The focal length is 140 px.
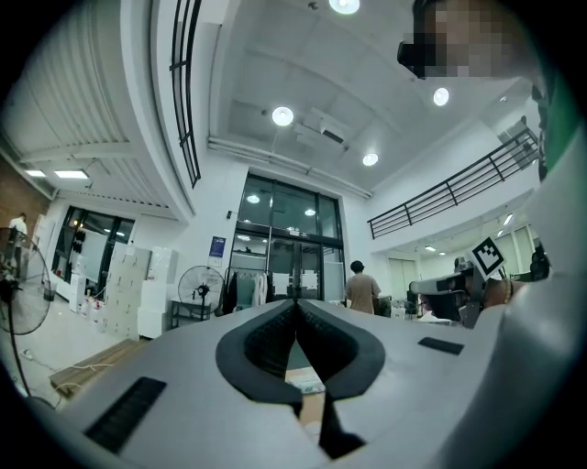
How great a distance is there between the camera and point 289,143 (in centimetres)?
453.7

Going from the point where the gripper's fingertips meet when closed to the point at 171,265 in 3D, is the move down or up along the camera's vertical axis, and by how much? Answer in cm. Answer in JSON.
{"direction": "down", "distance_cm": 58.9}

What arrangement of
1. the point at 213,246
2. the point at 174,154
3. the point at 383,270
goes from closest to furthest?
the point at 174,154
the point at 213,246
the point at 383,270

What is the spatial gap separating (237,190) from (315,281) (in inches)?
138.25

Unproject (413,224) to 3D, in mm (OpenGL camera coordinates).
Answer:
(4014, 281, -3778)

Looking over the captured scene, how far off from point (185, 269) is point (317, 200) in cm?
472.8

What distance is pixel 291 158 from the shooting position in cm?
470.8

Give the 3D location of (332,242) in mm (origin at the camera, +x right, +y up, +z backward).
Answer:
(1400, -319, -4787)

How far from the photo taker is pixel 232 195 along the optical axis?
352.0 centimetres

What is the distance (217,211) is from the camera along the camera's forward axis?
3.214m

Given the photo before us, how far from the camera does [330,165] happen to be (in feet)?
17.950

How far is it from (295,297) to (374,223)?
14.082ft

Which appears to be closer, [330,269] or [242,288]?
[242,288]

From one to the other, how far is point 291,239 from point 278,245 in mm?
454

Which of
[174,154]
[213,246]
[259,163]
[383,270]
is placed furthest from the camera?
[383,270]

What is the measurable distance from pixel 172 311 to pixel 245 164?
14.183 feet

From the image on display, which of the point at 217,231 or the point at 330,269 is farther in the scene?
the point at 330,269

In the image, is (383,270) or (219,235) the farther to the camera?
(383,270)

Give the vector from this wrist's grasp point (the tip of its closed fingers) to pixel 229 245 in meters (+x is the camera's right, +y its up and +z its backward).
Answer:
(-1.491, -0.224, -2.982)

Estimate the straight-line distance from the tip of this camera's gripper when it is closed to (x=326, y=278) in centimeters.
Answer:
453.6

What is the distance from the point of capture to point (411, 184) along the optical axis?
403.3 centimetres

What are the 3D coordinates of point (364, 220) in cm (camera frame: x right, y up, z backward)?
(306.4, 55.7, -553.0)

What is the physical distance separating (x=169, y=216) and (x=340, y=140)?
4777 millimetres

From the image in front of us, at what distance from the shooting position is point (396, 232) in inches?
169.38

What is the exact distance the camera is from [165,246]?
7.947 ft

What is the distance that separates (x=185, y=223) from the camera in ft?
9.096

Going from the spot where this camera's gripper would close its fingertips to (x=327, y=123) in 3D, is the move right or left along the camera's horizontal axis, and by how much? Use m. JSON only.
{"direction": "right", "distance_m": 0.992}
